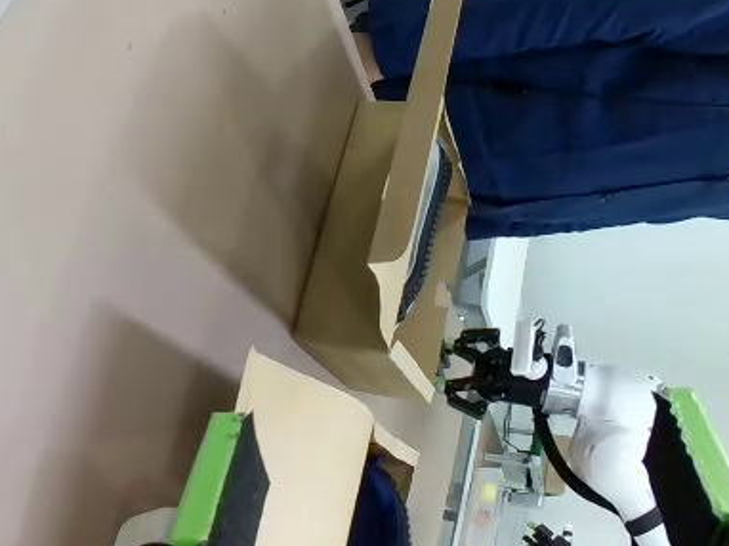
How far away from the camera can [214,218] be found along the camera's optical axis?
44.2 cm

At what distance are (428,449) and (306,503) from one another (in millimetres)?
681

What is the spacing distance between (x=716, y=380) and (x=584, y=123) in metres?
3.446

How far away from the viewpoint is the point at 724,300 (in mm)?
3262

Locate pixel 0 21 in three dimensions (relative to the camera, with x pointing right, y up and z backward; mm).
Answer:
(-158, 105, -256)

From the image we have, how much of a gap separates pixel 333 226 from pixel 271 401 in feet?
0.831

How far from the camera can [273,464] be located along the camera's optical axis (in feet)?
1.214

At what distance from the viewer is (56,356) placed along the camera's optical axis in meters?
0.318

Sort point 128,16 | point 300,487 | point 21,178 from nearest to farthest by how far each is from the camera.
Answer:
1. point 21,178
2. point 128,16
3. point 300,487

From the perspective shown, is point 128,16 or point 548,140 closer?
point 128,16

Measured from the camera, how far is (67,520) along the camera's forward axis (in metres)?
0.329

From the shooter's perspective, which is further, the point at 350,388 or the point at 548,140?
the point at 548,140

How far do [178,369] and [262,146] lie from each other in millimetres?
170

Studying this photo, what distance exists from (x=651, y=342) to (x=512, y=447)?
4.880ft

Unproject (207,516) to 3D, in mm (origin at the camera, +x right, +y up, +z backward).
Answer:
(-26, -39, -105)

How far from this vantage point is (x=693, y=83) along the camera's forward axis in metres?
0.753

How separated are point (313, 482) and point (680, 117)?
64.5cm

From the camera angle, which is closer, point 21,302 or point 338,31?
point 21,302

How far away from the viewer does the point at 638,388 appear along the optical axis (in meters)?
0.972

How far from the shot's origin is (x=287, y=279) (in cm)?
55.0

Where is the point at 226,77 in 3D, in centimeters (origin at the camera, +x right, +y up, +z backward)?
(-9.1, 12.6, -43.1)

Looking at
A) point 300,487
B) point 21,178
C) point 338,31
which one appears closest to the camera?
point 21,178

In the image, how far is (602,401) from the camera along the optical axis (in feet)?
3.100
